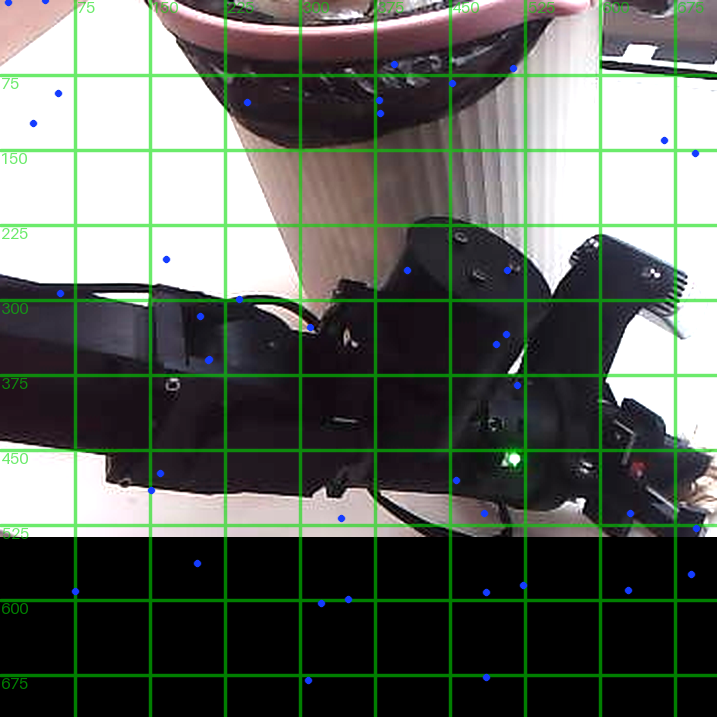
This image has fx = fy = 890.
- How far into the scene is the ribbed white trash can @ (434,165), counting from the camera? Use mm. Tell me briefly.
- Looks like 424 millimeters.
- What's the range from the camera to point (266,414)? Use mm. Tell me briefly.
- 314 millimeters.
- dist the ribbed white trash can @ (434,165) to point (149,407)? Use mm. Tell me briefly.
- About 187 millimeters, straight-line.
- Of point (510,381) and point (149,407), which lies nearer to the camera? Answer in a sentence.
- It looks like point (149,407) is nearer.
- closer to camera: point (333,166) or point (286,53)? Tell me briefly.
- Should be point (286,53).
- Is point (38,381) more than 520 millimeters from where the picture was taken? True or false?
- false
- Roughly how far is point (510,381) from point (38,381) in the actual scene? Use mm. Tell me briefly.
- Looks like 192 millimeters.
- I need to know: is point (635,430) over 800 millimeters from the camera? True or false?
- false
